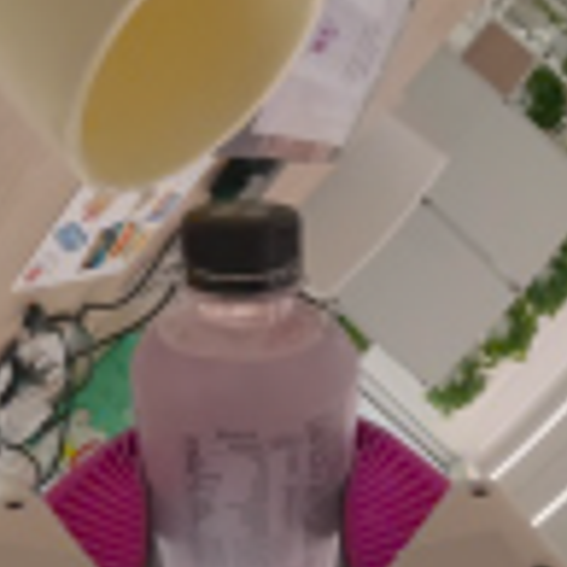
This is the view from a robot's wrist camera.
Prompt: What depth does the camera see the surface at x=546, y=219 at (cm)? Format: JSON
Response: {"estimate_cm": 273.5}

Prompt: distance from camera to the dark cap at x=248, y=248 (cm)? Format: JSON
Response: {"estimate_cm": 9.9}

Prompt: How far does the camera sit from the surface at x=341, y=2 (cm)? Format: JSON
Response: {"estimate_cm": 33.1}

Prompt: Estimate how far from the lens the surface at x=236, y=37 is. (Unit: cm) Format: JSON
Response: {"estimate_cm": 15.5}

Prompt: In this picture, how far from the camera is the surface at x=359, y=248 (cm)? Format: JSON
Response: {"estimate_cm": 103.2}

